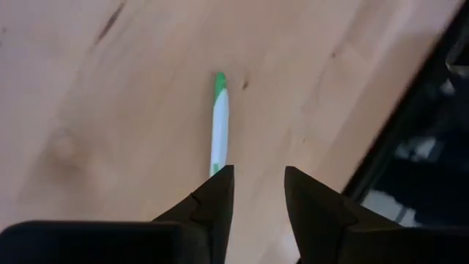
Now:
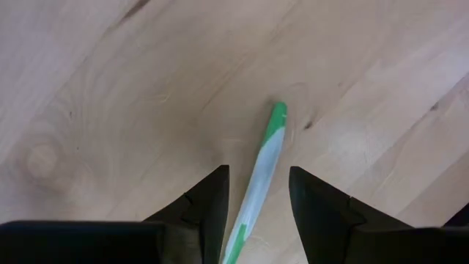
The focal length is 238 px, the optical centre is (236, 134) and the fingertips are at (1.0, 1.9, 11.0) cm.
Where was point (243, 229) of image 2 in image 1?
[217, 166]
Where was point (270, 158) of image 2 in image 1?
[222, 111]
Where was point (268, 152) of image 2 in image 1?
[220, 108]
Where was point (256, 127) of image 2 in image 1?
[207, 93]
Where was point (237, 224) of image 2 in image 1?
[212, 164]
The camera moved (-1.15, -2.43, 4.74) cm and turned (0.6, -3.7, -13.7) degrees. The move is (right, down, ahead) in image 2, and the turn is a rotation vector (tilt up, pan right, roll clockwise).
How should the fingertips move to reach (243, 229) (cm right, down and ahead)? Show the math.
Match in image 1: (217, 166)
Lens distortion: small
Without the rotation = (217, 166) rotated by (-0.6, 3.7, 13.7) degrees = (225, 165)
Shift in y = 165 - 229 = -64 px
Pixels from centre = 165 - 134 = 31 px
Depth = (focal length × move down - pixels from centre × move ahead) / shift = (238 × (-2.43) - 31 × 4.74) / (-64) = (-578.34 - 146.94) / (-64) = -725.28 / (-64) = 11.3 cm
Right of the camera = (x - centre x) × depth / focal length = (243 - 236) × 11.3 / 238 = 0.3 cm
Down from the camera = (y - centre y) × depth / focal length = (229 - 134) × 11.3 / 238 = 4.5 cm
Offset = (right, down, depth) - fingertips = (0.3, 4.5, 11.3) - (1.0, 1.9, 11.0) = (-0.7, 2.6, 0.3) cm
Is that point where the fingertips would close? no
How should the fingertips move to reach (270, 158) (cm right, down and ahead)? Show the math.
Match in image 1: (222, 111)
Lens distortion: small
Without the rotation = (222, 111) rotated by (-0.6, 3.7, 13.7) degrees = (243, 113)
Shift in y = 113 - 158 = -45 px
Pixels from centre = 113 - 134 = -21 px
Depth = (focal length × move down - pixels from centre × move ahead) / shift = (238 × (-2.43) - (-21) × 4.74) / (-45) = (-578.34 - (-99.54)) / (-45) = -478.8 / (-45) = 10.6 cm
Right of the camera = (x - centre x) × depth / focal length = (270 - 236) × 10.6 / 238 = 1.5 cm
Down from the camera = (y - centre y) × depth / focal length = (158 - 134) × 10.6 / 238 = 1.1 cm
Offset = (right, down, depth) - fingertips = (1.5, 1.1, 10.6) - (1.0, 1.9, 11.0) = (0.5, -0.8, -0.4) cm
Is that point where the fingertips would close? yes
